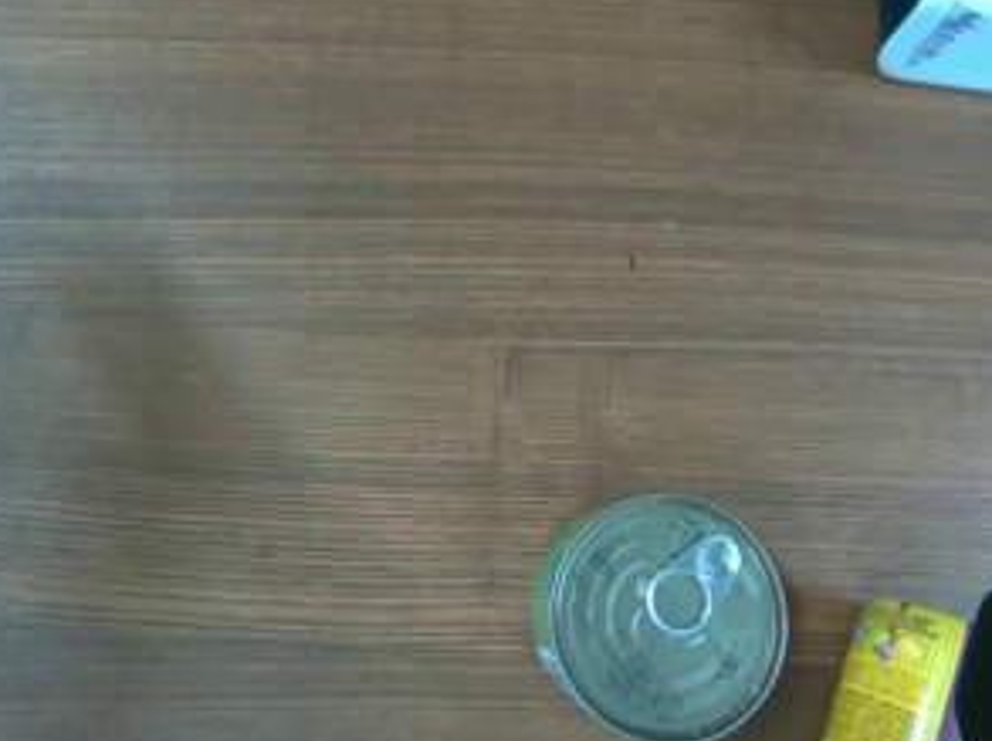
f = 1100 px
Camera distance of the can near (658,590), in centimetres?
Close to 34.1 centimetres.
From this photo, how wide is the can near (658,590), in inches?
Around 3.1 inches, I'd say.
